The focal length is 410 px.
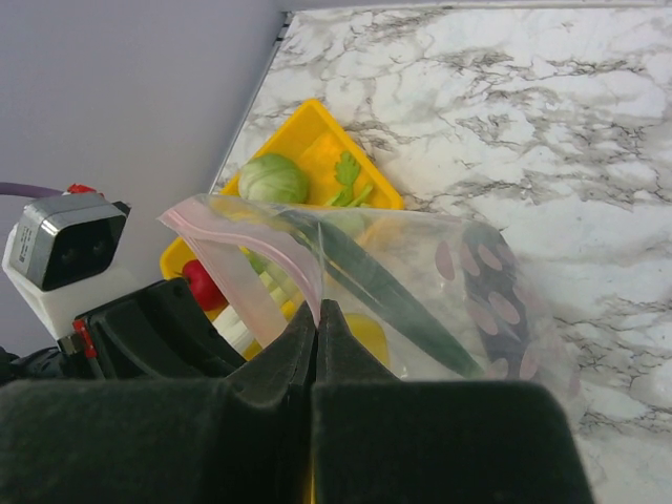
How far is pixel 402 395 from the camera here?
0.033 metres

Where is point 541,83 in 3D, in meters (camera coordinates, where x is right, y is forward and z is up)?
(0.244, 0.492, 0.206)

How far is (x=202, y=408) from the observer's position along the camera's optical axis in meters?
0.033

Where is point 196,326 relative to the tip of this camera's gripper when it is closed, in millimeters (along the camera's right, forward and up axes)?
(-75, 85, -21)

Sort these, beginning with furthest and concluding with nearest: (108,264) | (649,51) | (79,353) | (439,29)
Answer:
(439,29)
(649,51)
(108,264)
(79,353)

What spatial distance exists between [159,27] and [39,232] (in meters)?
0.605

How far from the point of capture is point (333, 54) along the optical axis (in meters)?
0.689

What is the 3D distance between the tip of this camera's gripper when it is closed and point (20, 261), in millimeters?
154

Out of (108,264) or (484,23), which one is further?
(484,23)

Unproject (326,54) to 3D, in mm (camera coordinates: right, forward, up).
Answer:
(-22, 698, 341)

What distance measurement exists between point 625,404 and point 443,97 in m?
0.414

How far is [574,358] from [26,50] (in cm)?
76.0

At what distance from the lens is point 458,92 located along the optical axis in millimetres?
547

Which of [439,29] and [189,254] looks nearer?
[439,29]

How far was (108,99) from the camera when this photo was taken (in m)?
0.632

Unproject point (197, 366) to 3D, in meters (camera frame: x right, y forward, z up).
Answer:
(-0.076, 0.222, -0.061)

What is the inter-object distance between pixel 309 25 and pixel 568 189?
545 millimetres

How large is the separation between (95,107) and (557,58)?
646mm

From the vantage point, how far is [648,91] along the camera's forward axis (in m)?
0.430

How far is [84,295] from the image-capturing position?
0.215 meters

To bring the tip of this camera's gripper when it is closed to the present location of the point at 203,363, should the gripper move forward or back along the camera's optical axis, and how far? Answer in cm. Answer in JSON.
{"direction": "forward", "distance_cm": 7.5}

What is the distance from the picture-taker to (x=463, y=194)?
1.664ft

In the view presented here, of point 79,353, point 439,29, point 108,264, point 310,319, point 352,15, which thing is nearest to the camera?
point 310,319

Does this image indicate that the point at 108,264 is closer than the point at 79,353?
No

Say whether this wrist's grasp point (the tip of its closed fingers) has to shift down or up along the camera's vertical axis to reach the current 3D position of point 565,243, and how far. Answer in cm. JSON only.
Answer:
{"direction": "up", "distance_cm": 3.1}

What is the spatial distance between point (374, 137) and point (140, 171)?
407mm

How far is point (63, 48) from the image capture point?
0.569 meters
